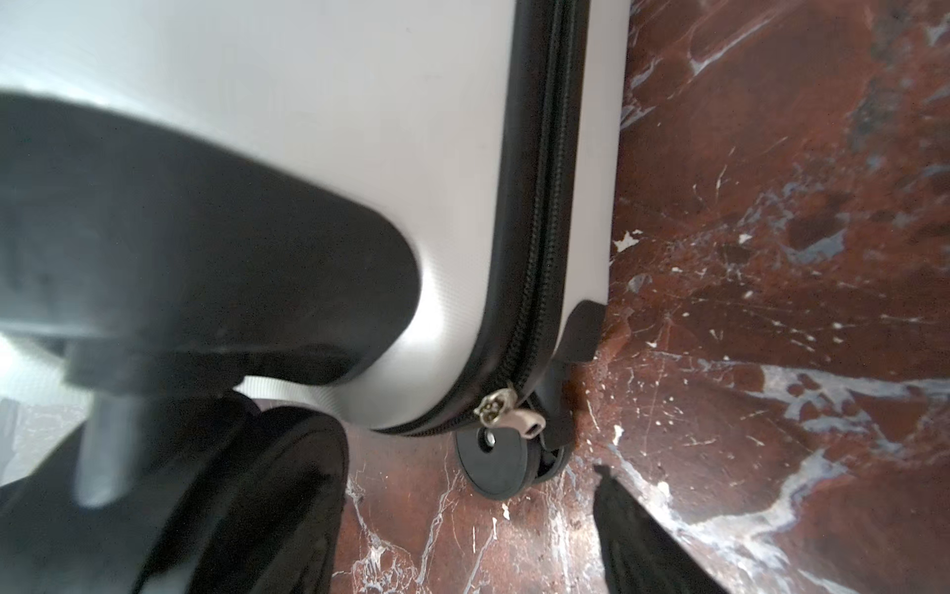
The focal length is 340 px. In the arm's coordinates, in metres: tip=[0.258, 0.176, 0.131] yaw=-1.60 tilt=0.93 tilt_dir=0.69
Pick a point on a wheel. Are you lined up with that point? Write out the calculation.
Wheel: pixel (501, 463)
Spot straight below the gripper: (608, 428)
Error right in the picture: about -0.040 m
Error up in the picture: about -0.014 m
Picture right, in the arm's axes = (cos(yaw), sin(yaw)) = (cos(-1.60), sin(-1.60)) = (-0.029, -1.000)
Picture up, in the arm's axes = (-sin(yaw), cos(yaw)) = (1.000, -0.029)
Move = error right * picture right + error up * picture up = -0.040 * (-0.029, -1.000) + (-0.014) * (1.000, -0.029) = (-0.013, 0.040) m
Target = tip + move = (0.258, 0.176) + (-0.013, 0.040) = (0.245, 0.216) m
Length of the move = sqrt((-0.013)^2 + 0.040^2) = 0.042 m
Lined up (within 0.02 m)? 0.042 >= 0.02, so no
